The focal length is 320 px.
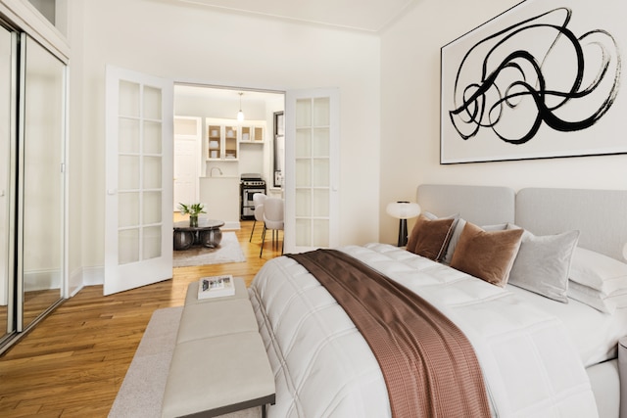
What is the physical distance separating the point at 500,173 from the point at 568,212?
0.64 meters

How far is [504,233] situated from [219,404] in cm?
172

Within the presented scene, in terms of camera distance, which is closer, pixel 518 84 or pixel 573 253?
pixel 573 253

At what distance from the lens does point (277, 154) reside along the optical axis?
7.78 metres

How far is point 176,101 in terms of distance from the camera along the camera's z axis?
25.3 ft

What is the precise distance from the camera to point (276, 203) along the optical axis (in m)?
4.66

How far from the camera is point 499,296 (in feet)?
4.97

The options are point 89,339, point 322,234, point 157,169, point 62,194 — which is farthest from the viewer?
point 322,234

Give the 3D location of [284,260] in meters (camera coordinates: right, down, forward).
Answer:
(-0.20, 0.36, 2.23)

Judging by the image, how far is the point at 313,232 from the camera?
4.27 meters

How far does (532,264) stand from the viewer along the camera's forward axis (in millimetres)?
1746

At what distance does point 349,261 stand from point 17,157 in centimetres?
240

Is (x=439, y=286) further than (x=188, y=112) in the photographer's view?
No

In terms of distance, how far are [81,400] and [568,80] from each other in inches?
130

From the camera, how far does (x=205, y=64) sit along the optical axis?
377 centimetres

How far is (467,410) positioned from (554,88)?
2044mm

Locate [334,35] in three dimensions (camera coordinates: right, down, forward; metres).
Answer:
(0.28, -2.28, 4.23)

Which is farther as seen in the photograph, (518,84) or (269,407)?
(518,84)

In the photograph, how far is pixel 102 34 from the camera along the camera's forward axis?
133 inches

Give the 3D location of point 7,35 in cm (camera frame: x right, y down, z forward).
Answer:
(-204, -116, 215)

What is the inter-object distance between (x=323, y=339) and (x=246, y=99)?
25.3 ft

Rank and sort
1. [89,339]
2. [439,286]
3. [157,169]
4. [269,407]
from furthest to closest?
[157,169] > [89,339] > [439,286] > [269,407]

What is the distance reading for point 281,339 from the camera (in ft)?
4.62
